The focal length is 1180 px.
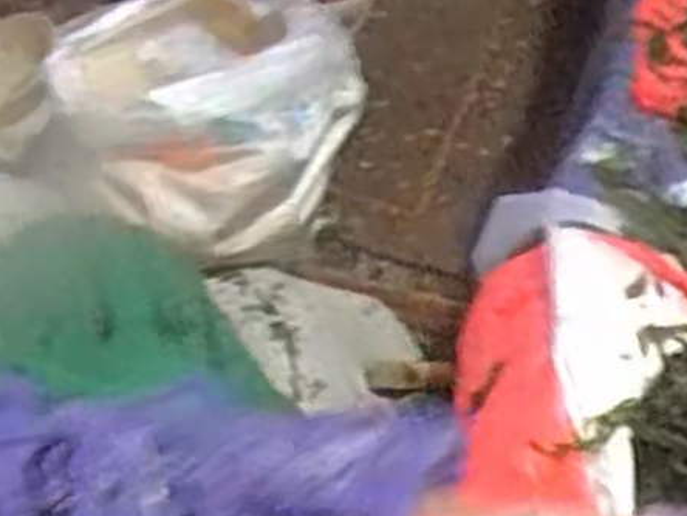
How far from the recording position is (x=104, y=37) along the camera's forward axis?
137.8cm

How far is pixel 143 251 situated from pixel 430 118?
935 mm

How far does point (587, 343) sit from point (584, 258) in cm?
8.4

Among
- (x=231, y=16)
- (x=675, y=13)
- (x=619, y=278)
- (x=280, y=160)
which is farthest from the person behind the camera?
(x=231, y=16)

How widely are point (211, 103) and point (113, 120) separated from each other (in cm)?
11.3

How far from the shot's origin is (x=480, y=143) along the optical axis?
209.3 cm

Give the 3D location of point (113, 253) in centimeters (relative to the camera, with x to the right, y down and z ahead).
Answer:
(-24.7, -0.5, 126.1)

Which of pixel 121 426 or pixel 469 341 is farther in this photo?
pixel 469 341

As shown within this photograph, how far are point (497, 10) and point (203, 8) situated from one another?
959 millimetres

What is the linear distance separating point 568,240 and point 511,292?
54 mm

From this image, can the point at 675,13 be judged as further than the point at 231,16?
No

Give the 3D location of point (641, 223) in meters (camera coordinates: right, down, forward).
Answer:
(0.216, -0.025, 0.859)

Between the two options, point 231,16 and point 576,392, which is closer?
point 576,392

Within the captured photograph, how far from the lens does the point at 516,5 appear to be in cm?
223.6

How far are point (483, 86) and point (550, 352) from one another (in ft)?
4.708

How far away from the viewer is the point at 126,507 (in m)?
0.337

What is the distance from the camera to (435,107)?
2.108 metres

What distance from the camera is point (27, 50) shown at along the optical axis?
1.613m

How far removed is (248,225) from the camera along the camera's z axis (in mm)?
1265

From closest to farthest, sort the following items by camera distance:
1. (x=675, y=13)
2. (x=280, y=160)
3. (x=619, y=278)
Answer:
(x=619, y=278) → (x=675, y=13) → (x=280, y=160)

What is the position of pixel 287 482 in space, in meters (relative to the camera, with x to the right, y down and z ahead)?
(-0.016, 0.064, 0.334)

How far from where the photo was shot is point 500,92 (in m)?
2.140

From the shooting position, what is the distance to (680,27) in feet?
3.367
